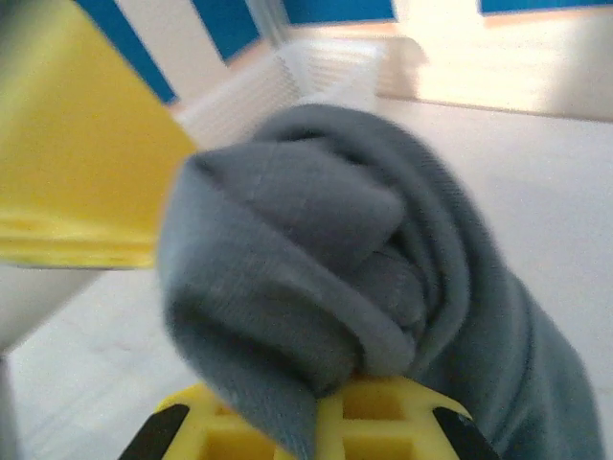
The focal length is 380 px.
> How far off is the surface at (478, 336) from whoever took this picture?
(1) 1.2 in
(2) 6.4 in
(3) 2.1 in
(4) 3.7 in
4
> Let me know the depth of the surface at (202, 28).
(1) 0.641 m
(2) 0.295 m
1
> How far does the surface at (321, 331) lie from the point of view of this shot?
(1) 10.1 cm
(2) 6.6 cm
2
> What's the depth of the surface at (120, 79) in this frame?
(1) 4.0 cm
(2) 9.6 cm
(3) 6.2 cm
3
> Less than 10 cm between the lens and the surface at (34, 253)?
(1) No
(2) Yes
2
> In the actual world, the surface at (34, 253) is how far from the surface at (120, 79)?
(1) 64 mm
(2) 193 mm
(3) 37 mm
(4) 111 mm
3
